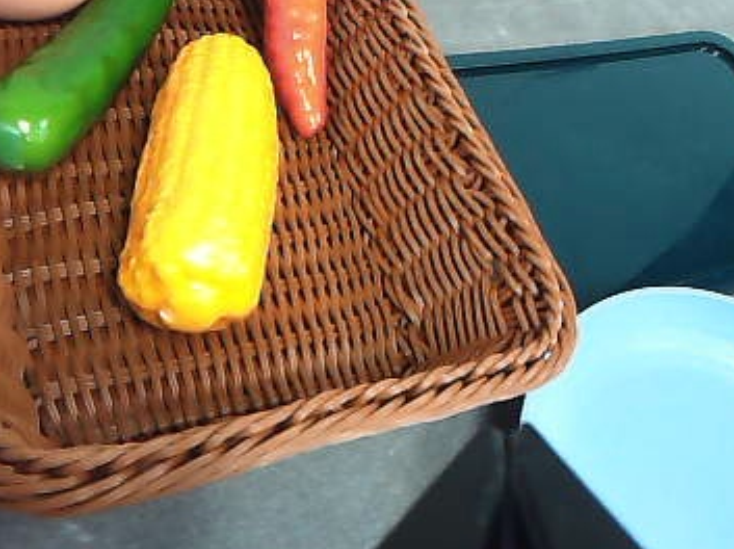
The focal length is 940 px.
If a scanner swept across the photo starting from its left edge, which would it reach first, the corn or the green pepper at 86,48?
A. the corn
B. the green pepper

B

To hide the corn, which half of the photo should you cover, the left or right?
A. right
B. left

B

